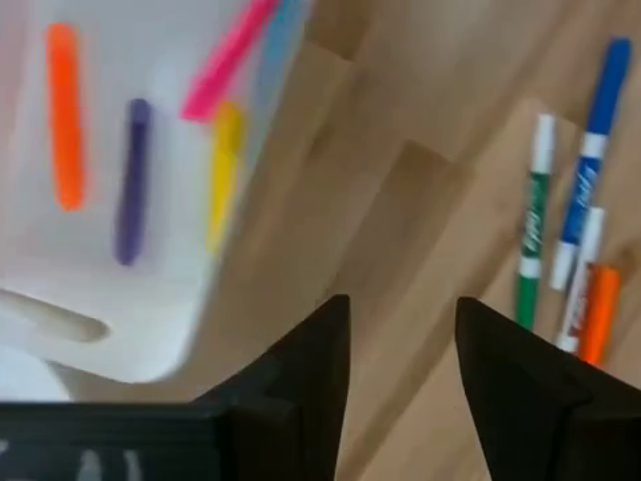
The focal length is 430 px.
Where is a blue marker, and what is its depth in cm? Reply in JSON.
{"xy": [601, 118], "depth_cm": 22.2}
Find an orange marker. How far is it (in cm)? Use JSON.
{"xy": [62, 38], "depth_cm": 20.8}
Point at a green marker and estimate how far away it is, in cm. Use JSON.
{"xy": [545, 134], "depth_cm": 22.7}
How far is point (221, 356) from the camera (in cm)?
26.8
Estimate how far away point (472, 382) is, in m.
0.093
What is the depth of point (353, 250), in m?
0.250
